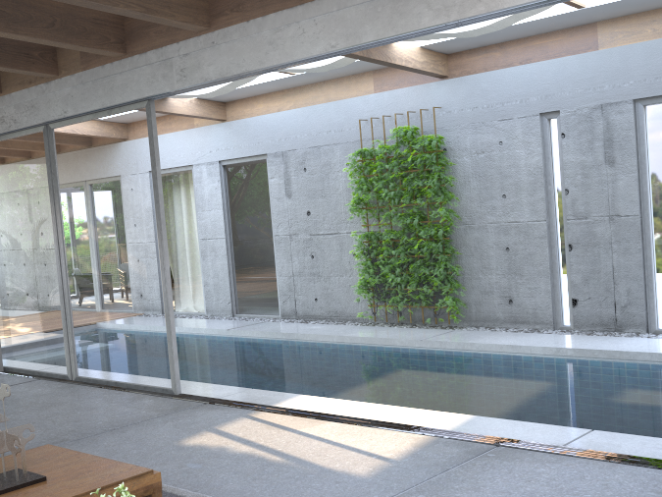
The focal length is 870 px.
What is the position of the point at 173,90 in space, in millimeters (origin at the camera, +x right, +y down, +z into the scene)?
(-1365, -1360, 7547)

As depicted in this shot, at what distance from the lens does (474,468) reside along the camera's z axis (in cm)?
520

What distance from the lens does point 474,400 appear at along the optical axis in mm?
7197

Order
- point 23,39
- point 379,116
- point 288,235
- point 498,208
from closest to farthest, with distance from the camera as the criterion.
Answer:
1. point 23,39
2. point 498,208
3. point 379,116
4. point 288,235

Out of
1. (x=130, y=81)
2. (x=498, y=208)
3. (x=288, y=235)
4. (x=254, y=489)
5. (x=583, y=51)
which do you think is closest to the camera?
(x=254, y=489)

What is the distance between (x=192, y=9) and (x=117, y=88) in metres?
1.48

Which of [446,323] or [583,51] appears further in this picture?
[446,323]

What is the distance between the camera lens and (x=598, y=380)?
7.55 meters

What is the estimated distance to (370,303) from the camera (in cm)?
1165

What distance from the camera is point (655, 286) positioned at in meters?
9.21

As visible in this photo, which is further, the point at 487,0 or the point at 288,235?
the point at 288,235

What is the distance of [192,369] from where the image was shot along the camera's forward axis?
32.0ft

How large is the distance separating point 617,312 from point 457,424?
155 inches

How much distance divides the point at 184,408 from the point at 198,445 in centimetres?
132

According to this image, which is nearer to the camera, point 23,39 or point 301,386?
point 23,39

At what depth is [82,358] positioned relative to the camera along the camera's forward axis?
9.15m

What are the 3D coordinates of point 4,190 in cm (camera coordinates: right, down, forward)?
(-373, -67, 996)

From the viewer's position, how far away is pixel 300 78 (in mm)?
11940

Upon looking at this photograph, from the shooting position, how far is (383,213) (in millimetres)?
11376

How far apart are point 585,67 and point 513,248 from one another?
221 cm

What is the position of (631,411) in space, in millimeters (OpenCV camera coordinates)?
(2234, 1209, 6448)

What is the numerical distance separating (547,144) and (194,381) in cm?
472

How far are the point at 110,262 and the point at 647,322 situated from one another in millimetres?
5658
